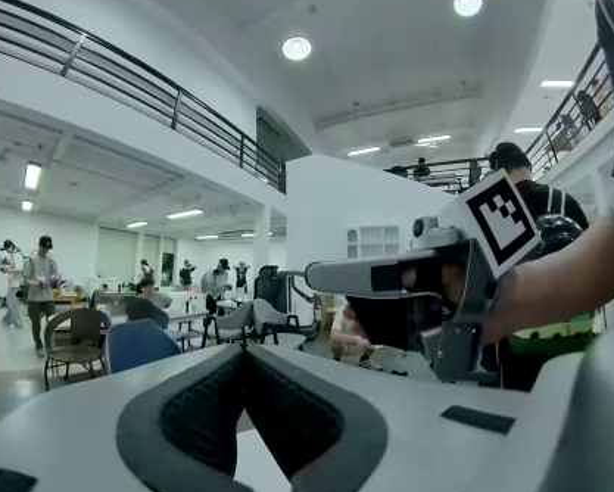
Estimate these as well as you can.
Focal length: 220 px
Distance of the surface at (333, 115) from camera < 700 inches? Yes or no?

Yes

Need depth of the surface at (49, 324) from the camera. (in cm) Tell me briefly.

The estimated depth of the surface at (49, 324) from the camera is 97.1 centimetres.

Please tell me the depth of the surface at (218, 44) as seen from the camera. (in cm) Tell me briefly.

Looking through the camera, the surface at (218, 44) is about 342.7 centimetres away.

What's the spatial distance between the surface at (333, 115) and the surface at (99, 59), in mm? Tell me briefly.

Straight-line distance, the surface at (333, 115) to the surface at (99, 59): 7872 millimetres.

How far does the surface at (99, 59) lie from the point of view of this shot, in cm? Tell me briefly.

The surface at (99, 59) sits 148.3 centimetres from the camera.

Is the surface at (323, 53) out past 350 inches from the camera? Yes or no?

No

